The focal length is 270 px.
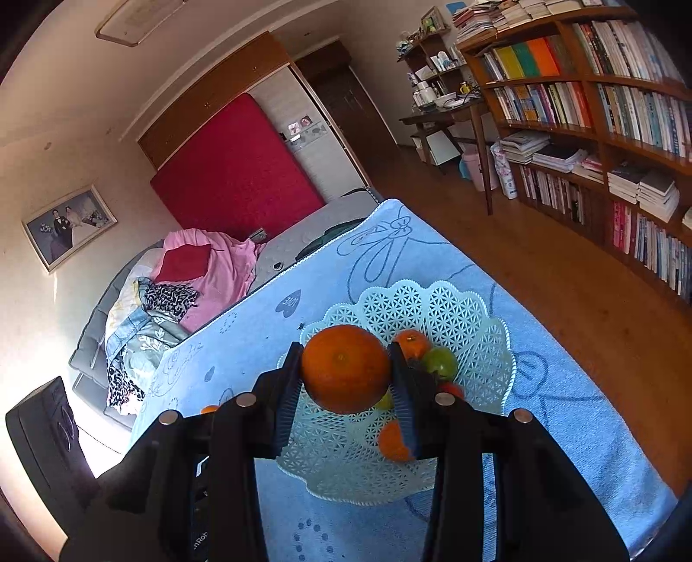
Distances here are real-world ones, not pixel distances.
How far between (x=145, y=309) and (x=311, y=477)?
1.474 m

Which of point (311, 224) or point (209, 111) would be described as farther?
point (209, 111)

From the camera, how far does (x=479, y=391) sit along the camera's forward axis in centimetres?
17.6

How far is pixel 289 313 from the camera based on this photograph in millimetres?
470

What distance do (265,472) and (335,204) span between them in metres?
2.126

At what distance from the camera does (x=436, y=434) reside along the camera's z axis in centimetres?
6.5

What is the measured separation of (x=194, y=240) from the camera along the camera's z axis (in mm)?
2007

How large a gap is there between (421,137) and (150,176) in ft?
11.637

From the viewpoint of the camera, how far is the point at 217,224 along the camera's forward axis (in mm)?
3096

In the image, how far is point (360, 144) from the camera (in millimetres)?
4902

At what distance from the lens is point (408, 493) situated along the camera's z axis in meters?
0.116

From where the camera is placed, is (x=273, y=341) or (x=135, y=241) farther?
(x=135, y=241)

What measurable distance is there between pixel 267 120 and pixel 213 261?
1.848 meters

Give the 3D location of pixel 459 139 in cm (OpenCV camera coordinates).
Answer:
(117.9, -146.4, 223.0)

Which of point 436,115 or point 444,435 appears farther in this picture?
point 436,115

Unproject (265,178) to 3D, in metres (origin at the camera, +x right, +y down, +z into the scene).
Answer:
(-0.904, -1.233, 2.870)

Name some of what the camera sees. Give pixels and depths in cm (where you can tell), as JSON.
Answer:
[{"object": "dark speaker-like box", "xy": [47, 437]}, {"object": "basket", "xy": [454, 311], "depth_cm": 23.6}]

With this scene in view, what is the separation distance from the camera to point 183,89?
2380mm
